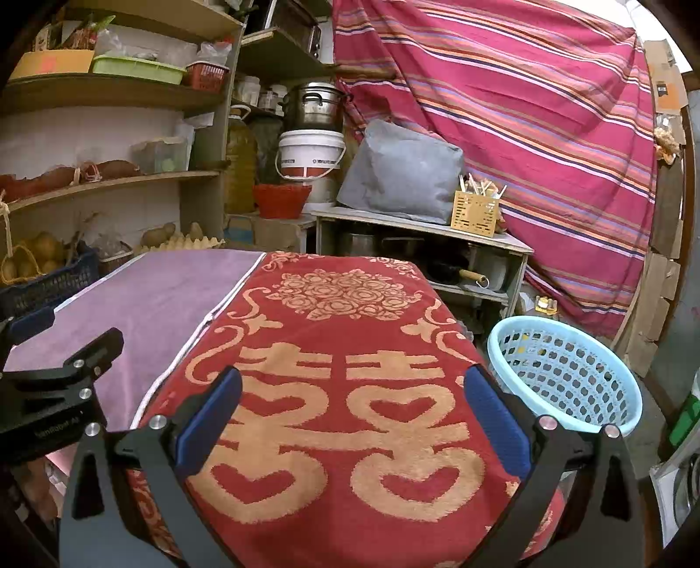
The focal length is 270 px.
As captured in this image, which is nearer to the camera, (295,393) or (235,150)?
(295,393)

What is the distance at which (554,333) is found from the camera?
34.5cm

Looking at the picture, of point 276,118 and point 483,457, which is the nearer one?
point 483,457

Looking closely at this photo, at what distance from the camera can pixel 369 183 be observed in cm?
101.9

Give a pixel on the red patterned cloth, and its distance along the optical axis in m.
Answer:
[346,393], 0.231 m

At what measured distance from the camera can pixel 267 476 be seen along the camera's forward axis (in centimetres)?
14.3

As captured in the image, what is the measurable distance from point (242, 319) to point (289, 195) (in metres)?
0.70

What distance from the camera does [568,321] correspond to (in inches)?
44.11

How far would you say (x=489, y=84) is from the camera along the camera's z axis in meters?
0.86

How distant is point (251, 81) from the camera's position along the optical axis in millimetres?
964

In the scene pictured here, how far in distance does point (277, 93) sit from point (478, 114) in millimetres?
987

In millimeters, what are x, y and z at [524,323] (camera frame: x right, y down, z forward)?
(266, 56, 351)

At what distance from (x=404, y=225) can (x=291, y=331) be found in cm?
61.7

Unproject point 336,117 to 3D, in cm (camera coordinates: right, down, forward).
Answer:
(-6.7, -74.7, 101.7)

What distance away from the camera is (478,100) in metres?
0.91

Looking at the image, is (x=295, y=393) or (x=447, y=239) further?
(x=447, y=239)

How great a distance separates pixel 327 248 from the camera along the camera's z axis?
3.373 feet

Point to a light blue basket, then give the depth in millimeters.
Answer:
(565,376), 332 millimeters

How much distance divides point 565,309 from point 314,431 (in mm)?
1466
